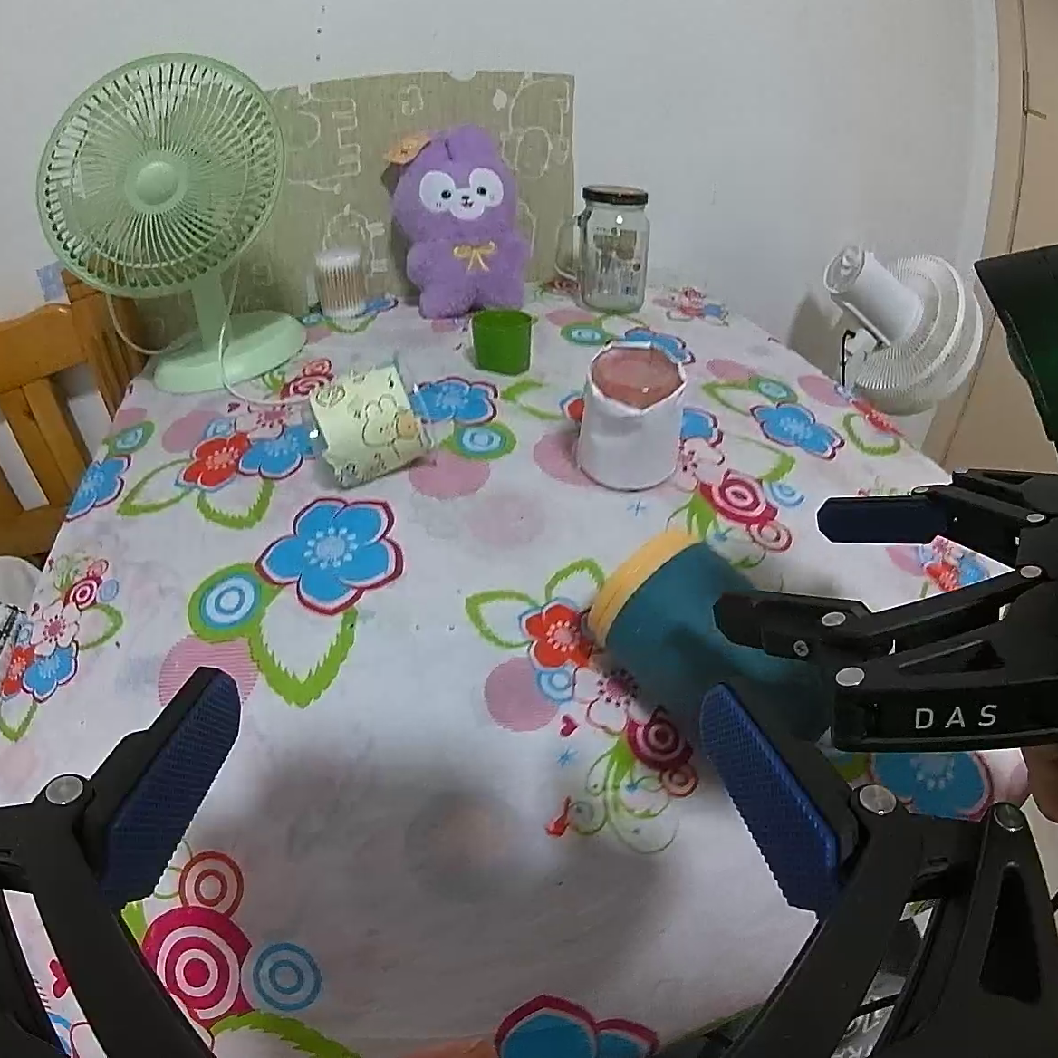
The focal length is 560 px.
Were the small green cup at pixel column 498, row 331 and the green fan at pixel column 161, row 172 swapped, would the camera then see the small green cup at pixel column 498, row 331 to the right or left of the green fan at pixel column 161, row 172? left
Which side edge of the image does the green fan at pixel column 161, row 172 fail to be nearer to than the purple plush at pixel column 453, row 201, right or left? right
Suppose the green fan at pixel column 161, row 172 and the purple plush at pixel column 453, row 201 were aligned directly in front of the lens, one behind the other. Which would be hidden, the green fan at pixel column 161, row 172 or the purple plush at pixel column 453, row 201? the purple plush
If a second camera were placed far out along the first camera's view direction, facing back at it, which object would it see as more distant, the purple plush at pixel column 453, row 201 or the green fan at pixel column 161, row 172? the green fan
